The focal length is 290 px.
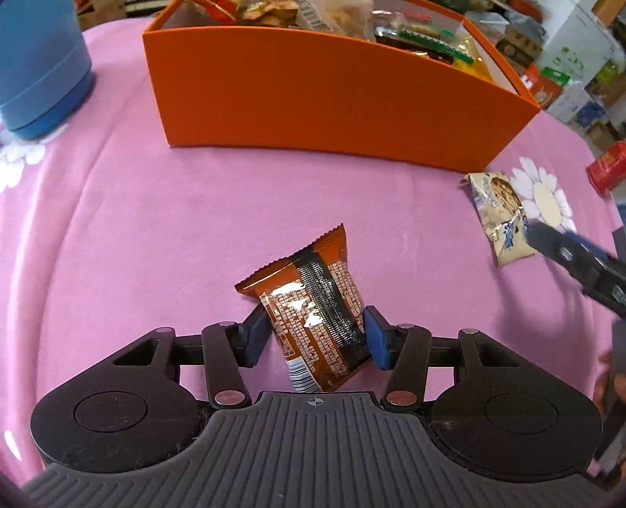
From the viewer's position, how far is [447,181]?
238mm

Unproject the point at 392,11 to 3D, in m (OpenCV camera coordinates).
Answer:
(0.077, -0.248, 0.228)

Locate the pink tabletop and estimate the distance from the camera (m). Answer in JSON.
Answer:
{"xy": [157, 219], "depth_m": 0.175}

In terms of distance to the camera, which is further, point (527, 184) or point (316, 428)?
point (527, 184)

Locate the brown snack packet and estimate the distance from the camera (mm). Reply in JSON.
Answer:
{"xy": [313, 313], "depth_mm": 136}

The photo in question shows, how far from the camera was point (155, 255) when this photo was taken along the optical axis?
0.17 m

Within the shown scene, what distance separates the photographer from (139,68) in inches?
9.15

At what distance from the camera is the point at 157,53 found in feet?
0.39

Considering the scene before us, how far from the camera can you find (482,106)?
16.4 centimetres

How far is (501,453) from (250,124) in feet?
0.69

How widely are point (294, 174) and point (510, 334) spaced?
213 mm

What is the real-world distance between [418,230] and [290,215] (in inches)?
3.77

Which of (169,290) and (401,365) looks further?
(169,290)

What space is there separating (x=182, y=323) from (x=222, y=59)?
153 mm

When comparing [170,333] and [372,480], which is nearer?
[372,480]

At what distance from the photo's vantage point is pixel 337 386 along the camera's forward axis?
5.22 inches

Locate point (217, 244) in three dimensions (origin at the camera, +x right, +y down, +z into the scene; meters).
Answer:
(-0.064, -0.001, 0.177)

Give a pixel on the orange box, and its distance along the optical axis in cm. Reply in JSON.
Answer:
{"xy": [333, 94], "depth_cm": 16.2}

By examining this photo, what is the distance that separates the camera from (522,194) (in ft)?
0.85

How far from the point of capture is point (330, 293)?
139 millimetres
